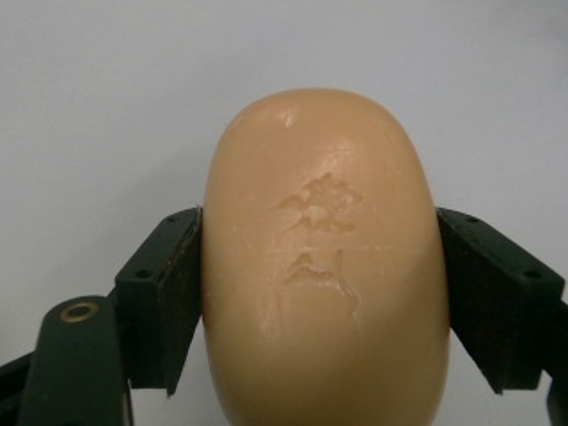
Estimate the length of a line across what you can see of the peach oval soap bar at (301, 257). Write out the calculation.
True size ≈ 5.3 cm
Edges: (203, 257), (442, 257)
Apparent size = 442 − 203 = 239 px
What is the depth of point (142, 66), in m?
0.203
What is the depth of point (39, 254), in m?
0.161
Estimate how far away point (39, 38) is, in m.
0.210
